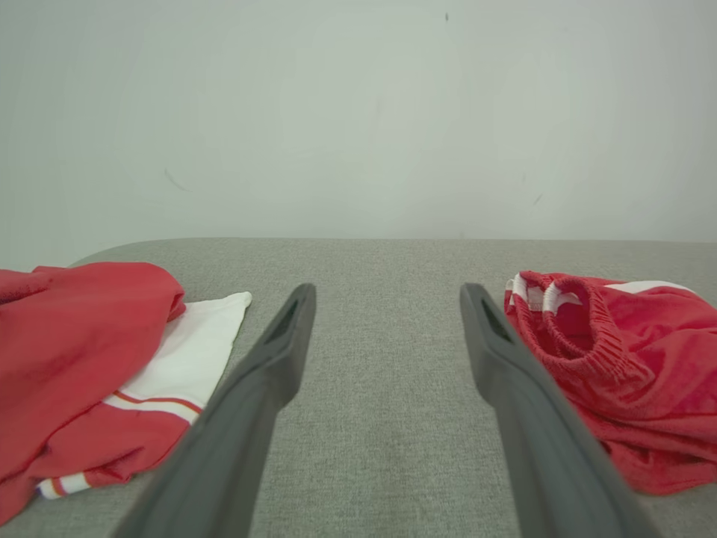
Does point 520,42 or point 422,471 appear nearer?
point 422,471

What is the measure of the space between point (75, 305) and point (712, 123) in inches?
31.06

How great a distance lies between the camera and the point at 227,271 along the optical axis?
35.5cm

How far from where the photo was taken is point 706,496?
164 mm

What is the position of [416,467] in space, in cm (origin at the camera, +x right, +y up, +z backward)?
(2.9, -10.1, -18.4)

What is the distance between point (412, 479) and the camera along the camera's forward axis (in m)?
0.180

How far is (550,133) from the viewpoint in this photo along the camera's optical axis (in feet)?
1.646

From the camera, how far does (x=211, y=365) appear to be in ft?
0.800

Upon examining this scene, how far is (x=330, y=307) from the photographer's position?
29.6 centimetres

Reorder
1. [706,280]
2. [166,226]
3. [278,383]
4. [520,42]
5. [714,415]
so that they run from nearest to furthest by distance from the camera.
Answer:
[278,383]
[714,415]
[706,280]
[520,42]
[166,226]

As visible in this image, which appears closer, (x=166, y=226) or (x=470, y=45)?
(x=470, y=45)

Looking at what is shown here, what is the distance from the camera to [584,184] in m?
0.538

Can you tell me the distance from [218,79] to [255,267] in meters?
0.286

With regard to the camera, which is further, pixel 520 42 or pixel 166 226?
pixel 166 226

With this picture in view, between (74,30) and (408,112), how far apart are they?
1.438 ft

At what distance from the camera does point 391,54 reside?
1.504 ft

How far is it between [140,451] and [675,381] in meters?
0.274

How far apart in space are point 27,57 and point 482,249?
0.628m

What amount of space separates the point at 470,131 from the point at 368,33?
18.8 centimetres

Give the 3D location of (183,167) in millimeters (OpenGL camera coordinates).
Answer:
(-254, 148, -534)

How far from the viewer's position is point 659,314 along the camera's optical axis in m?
0.224

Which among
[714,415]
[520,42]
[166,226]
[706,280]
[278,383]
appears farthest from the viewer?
[166,226]

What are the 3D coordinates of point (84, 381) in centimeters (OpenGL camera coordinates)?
(-15.3, -6.3, -20.9)
